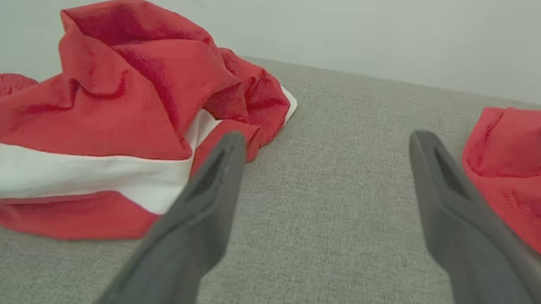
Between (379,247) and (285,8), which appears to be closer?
(379,247)

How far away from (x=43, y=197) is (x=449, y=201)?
9.20 inches

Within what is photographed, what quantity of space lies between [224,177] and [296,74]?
0.379 metres

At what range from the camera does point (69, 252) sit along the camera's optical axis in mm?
250

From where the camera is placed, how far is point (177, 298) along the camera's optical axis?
2.89 inches

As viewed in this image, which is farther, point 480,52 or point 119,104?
point 480,52

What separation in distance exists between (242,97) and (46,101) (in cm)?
12.2

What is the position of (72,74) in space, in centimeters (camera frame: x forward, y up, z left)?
(23.6, 4.3, 10.8)

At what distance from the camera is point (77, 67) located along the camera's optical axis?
23.6 cm

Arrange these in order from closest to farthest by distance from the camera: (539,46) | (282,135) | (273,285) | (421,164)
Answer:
1. (421,164)
2. (273,285)
3. (282,135)
4. (539,46)

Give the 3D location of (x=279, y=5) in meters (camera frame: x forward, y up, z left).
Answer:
(0.626, 0.226, -0.015)

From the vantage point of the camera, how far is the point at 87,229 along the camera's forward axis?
0.834 ft

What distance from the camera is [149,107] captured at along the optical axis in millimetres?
243

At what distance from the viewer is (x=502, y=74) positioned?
0.588m

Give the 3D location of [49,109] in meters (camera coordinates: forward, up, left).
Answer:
(0.243, 0.024, 0.123)

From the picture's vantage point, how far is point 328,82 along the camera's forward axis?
1.451 ft

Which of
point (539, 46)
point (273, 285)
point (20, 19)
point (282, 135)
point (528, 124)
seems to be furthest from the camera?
point (20, 19)

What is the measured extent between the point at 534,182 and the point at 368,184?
111 mm

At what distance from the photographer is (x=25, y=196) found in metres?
0.243

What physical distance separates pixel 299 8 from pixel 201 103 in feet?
1.361

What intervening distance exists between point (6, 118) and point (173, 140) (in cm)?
9.1

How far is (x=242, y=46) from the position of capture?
26.48 inches

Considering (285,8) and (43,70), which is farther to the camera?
(43,70)
